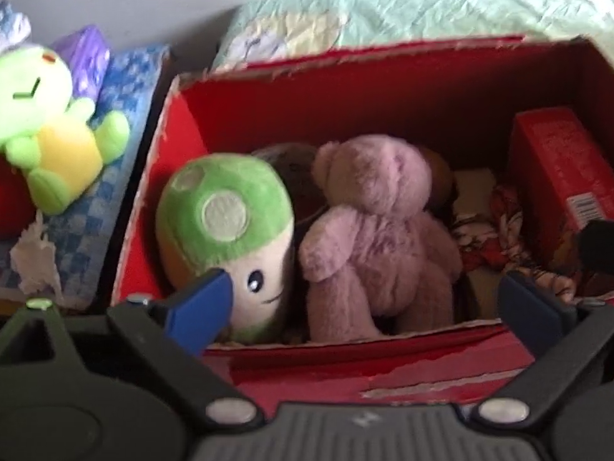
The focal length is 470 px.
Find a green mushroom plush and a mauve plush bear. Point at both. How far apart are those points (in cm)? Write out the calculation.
Green mushroom plush: pixel (225, 210), depth ≈ 21.3 cm
Mauve plush bear: pixel (374, 255), depth ≈ 24.7 cm
Offset across the image ≈ 7.6 cm
Depth offset = 24.7 - 21.3 = 3.4 cm
Total distance = √(offset across the image² + depth offset²) = √(7.6² + 3.4²) = 8.3 cm
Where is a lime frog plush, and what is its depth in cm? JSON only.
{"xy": [17, 109], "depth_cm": 34.1}
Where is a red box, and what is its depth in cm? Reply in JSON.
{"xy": [568, 185], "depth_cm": 26.4}
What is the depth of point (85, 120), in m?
0.43
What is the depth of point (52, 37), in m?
0.65
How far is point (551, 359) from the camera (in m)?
0.07
